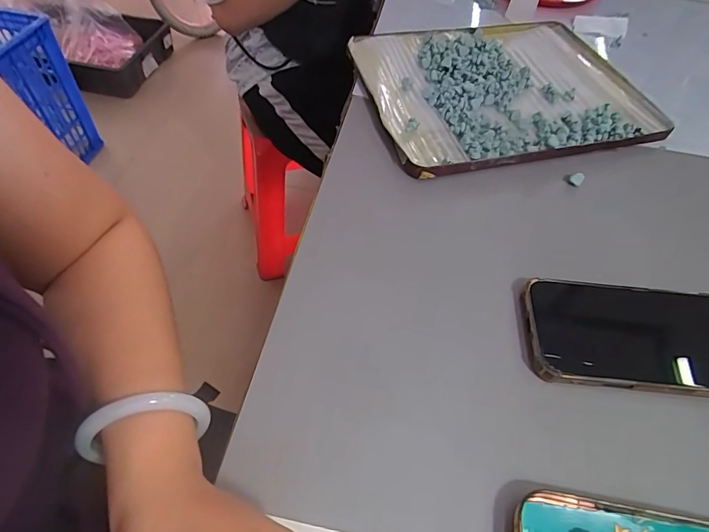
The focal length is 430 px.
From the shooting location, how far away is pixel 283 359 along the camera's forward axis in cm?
39.2

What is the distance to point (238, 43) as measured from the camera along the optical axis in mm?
801

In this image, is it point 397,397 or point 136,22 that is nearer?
point 397,397

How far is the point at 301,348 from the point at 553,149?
30.6cm

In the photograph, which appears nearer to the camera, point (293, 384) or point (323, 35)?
point (293, 384)

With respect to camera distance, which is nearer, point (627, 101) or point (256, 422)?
point (256, 422)

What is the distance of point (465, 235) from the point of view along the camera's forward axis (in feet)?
1.331

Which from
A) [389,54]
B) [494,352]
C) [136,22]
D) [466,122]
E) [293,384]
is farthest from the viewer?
[136,22]

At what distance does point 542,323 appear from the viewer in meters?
0.302

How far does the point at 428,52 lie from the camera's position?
500mm

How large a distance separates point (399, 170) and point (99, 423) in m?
0.304

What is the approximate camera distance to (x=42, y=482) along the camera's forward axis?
201mm

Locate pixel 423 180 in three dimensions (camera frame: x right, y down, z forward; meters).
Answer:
(0.063, -0.079, 0.399)

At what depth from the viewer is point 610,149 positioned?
0.438 metres

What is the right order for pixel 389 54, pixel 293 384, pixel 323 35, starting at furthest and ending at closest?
pixel 323 35 > pixel 389 54 > pixel 293 384

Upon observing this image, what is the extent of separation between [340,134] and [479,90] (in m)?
0.161

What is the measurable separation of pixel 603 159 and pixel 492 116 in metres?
0.118

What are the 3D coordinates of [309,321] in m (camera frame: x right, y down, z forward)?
(-0.042, 0.051, 0.399)

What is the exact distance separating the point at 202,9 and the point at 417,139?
1.971 metres

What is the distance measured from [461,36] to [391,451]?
469 millimetres

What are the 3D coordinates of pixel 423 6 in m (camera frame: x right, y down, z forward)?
(0.110, -0.415, 0.688)

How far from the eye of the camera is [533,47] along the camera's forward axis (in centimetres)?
54.9

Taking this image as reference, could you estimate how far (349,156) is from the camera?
0.415m
